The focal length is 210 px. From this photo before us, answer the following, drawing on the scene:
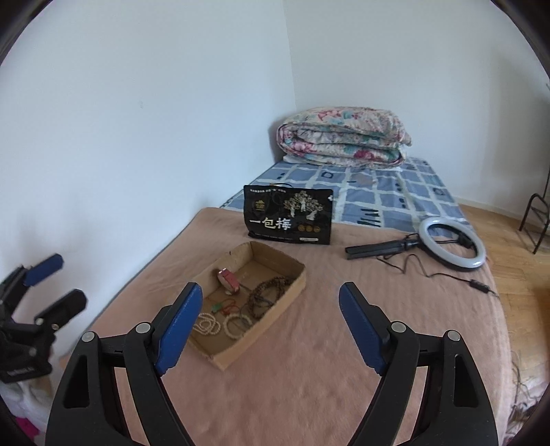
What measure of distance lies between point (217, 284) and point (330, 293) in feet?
0.809

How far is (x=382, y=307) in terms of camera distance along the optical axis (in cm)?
36.1

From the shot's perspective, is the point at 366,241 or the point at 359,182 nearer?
the point at 366,241

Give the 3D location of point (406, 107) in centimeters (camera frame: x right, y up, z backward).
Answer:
(95.1, 84.9, -107.5)

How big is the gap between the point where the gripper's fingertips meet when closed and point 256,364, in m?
0.261

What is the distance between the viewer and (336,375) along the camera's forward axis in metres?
0.267

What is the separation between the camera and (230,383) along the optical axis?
0.275 meters

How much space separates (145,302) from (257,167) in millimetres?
848

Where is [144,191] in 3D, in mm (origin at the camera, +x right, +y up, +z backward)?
(-357, 104, -517)

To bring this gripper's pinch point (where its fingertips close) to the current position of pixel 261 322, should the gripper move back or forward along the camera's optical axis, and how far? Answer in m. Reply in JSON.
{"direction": "forward", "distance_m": 0.191}

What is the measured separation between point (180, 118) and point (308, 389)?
0.767 metres

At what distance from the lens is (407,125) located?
3.748 ft

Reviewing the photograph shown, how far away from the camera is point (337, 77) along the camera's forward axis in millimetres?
1168

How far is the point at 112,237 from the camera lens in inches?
17.37

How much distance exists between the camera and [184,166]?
0.643m

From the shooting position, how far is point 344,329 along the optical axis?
339 millimetres

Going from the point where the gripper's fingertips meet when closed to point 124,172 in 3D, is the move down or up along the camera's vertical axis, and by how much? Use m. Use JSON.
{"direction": "up", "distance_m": 0.182}

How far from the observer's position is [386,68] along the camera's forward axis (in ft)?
3.210

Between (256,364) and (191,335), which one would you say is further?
(191,335)

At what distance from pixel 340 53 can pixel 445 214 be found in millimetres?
1267

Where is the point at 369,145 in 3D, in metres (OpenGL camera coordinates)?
(0.523, 0.436, -0.970)

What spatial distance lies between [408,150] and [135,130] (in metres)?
1.619

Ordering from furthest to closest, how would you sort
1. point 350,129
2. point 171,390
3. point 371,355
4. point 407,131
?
point 407,131, point 350,129, point 171,390, point 371,355

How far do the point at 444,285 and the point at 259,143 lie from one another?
1.015 metres

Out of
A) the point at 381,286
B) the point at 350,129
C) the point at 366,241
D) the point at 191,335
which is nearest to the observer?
the point at 191,335

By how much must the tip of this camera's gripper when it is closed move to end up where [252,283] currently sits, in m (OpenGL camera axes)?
(-0.041, -0.086, -0.324)

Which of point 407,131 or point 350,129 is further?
point 407,131
